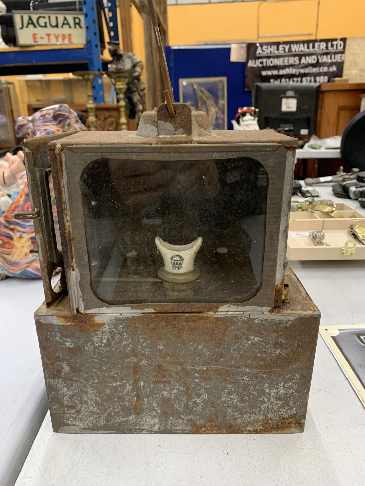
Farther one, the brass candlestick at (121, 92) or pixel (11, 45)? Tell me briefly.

The brass candlestick at (121, 92).

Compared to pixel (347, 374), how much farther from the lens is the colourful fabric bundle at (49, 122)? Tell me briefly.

By about 0.46 m.

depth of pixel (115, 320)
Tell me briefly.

Roughly 0.86 m from the viewpoint.

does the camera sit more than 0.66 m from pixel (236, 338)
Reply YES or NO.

YES

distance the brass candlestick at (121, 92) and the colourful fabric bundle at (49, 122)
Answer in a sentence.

My estimate is 0.41 m.

